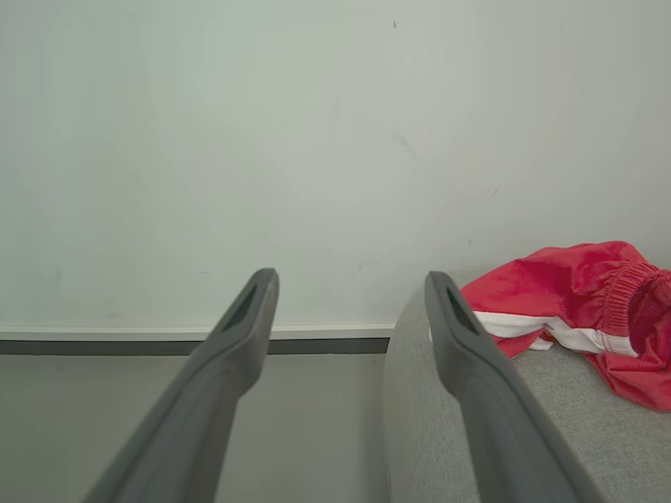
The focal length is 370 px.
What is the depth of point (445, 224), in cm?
64.6
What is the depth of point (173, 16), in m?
0.497
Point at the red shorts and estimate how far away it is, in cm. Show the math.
Position in the image: (602, 312)
Opposite edges: (607, 384), (649, 264)
Apparent size = sqrt((649 - 607)**2 + (384 - 264)**2) = 127 px
Actual size ~ 8.6 cm
Distance = focal length * actual size / apparent size = 370 * 8.6 / 127 = 25.1 cm
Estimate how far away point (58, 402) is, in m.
0.668
